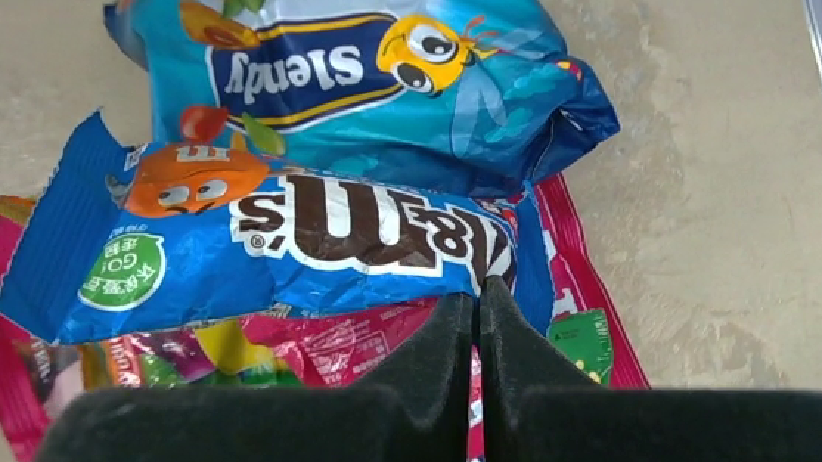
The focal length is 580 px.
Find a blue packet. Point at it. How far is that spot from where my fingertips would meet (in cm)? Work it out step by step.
Where the fingertips would meet: at (477, 288), depth ≈ 15.0 cm
Blue packet: at (152, 236), depth ≈ 11.1 cm
Ahead = object depth - fingertip depth = 11.1 - 15.0 = -3.9 cm
Right of the fingertips ≈ -6.2 cm
Down from the fingertips ≈ -1.4 cm
Distance = √(ahead² + right² + down²) = √((-3.9)² + (-6.2)² + (-1.4)²) = 7.5 cm
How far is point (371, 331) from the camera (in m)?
0.183
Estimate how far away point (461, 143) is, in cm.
21.2
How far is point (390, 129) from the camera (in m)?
0.211
